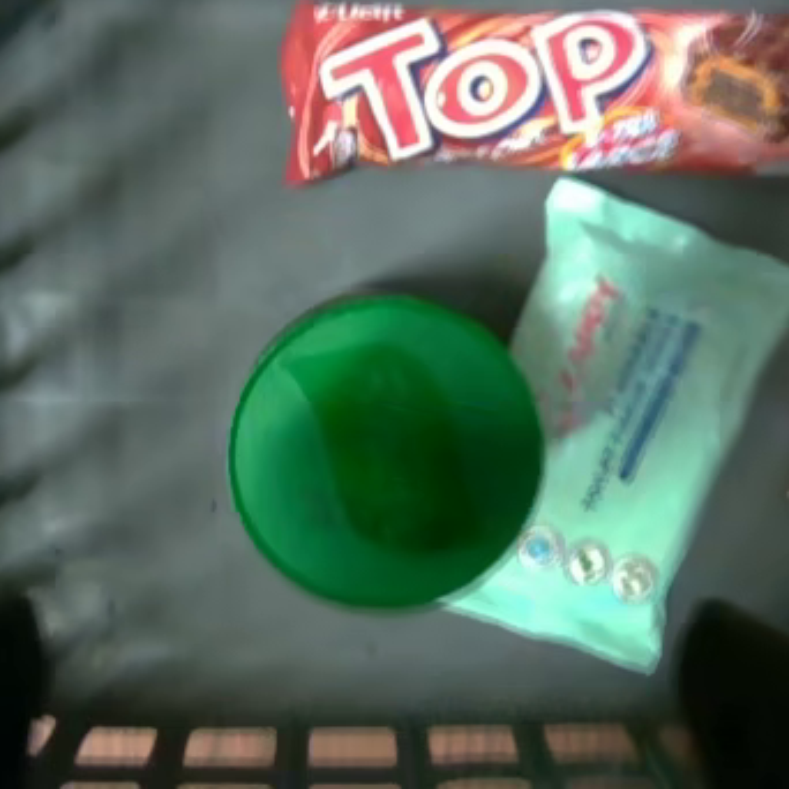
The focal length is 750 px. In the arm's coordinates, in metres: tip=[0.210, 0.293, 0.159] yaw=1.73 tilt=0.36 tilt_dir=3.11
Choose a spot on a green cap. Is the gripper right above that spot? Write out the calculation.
Green cap: pixel (384, 446)
Spot straight below the gripper: (330, 515)
Error right in the image ≈ 0.010 m
Error up in the image ≈ 0.015 m
Image right, in the arm's axes = (cos(yaw), sin(yaw)) = (cos(1.73), sin(1.73)) = (-0.159, 0.987)
Image up, in the arm's axes = (-sin(yaw), cos(yaw)) = (-0.987, -0.159)
Move = error right × image right + error up × image up = 0.010 × (-0.159, 0.987) + 0.015 × (-0.987, -0.159) = (-0.016, 0.007) m
New position = tip + move = (0.210, 0.293) + (-0.016, 0.007) = (0.194, 0.300) m
Length of the move = √((-0.016)² + 0.007²) = 0.017 m
Lined up (within 0.02 m)? 0.017 < 0.02, so yes
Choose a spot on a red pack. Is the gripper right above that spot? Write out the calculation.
Red pack: pixel (594, 88)
Spot straight below the gripper: (330, 515)
Error right in the image ≈ 0.075 m
Error up in the image ≈ 0.102 m
Image right, in the arm's axes = (cos(yaw), sin(yaw)) = (cos(1.73), sin(1.73)) = (-0.159, 0.987)
Image up, in the arm's axes = (-sin(yaw), cos(yaw)) = (-0.987, -0.159)
Move = error right × image right + error up × image up = 0.075 × (-0.159, 0.987) + 0.102 × (-0.987, -0.159) = (-0.113, 0.058) m
New position = tip + move = (0.210, 0.293) + (-0.113, 0.058) = (0.097, 0.351) m
Length of the move = √((-0.113)² + 0.058²) = 0.127 m
Lined up (within 0.02 m)? 0.127 ≥ 0.02, so no
